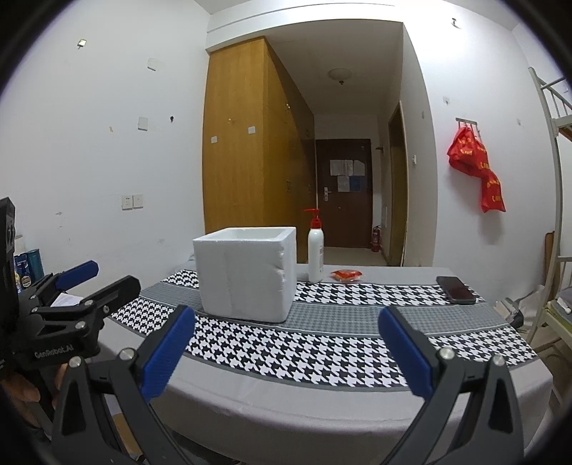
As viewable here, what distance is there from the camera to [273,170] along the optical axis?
181.9cm

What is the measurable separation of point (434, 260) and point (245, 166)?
5.205ft

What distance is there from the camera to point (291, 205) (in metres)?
2.423

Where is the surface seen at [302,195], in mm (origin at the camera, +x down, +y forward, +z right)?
(-650, 2942, 225)

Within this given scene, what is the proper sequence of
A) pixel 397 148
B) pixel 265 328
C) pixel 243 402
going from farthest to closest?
pixel 397 148 > pixel 265 328 > pixel 243 402

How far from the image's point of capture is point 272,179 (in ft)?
5.930

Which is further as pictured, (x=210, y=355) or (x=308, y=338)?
(x=308, y=338)

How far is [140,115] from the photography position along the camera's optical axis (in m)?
1.017

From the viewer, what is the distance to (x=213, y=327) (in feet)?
1.261

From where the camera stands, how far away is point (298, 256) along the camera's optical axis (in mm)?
2855

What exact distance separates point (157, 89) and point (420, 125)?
6.670 ft

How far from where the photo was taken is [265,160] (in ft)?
5.322

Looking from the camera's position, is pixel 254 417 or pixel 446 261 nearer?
pixel 254 417

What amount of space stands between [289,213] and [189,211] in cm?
109.0

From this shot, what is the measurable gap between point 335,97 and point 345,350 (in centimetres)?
360.4

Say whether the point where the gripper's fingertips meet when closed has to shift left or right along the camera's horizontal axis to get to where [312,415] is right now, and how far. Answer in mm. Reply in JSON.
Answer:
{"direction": "right", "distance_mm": 28}

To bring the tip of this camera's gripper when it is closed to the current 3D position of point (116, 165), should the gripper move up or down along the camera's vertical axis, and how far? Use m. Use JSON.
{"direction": "up", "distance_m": 0.497}

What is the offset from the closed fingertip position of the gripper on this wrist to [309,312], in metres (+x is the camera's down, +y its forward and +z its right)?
(0.106, 0.310, 0.047)

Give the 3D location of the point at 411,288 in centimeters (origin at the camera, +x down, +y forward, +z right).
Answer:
(12.0, 50.4, 33.1)

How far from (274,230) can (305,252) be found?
2.684 meters

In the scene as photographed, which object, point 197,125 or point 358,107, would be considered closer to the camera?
point 197,125

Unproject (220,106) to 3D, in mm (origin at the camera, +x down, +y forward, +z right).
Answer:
(-1204, 1585, -576)

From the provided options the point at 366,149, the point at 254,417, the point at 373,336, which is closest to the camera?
the point at 254,417

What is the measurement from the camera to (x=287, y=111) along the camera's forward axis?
2.119m

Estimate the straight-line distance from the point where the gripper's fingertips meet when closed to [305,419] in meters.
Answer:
0.173

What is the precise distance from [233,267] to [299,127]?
273.6 centimetres

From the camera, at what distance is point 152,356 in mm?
67
